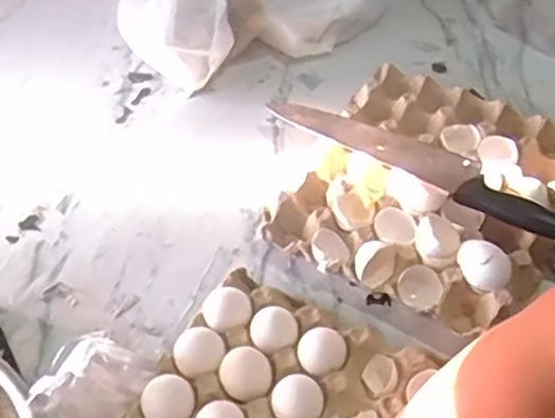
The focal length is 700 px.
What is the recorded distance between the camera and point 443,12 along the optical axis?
923mm

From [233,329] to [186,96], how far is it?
1.175 ft

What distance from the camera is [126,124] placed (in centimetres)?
87.6

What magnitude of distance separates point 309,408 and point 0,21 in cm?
75.9

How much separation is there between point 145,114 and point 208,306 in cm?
33.3

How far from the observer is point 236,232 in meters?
0.725

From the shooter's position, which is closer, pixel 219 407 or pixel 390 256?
pixel 219 407

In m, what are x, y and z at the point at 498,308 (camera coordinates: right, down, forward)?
(0.197, 0.088, 0.620)

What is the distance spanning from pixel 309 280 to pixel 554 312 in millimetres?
410

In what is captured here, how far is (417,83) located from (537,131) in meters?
0.147

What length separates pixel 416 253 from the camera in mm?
658

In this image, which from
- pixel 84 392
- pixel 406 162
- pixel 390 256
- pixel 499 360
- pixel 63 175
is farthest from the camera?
pixel 63 175

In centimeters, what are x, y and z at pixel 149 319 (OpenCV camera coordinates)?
(-12.2, 10.6, 69.8)

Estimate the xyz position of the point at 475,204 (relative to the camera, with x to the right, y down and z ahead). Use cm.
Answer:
(19.1, -0.4, 67.1)

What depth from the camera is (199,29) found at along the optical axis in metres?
0.835

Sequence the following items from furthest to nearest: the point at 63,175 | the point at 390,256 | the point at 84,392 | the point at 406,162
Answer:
the point at 63,175, the point at 406,162, the point at 390,256, the point at 84,392

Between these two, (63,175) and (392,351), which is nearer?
(392,351)

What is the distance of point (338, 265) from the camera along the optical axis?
0.660m

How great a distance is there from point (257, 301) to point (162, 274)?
0.129 meters

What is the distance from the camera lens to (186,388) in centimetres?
58.4

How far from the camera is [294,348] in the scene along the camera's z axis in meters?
0.605

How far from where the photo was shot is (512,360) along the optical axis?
305 millimetres

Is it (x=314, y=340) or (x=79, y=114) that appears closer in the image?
(x=314, y=340)
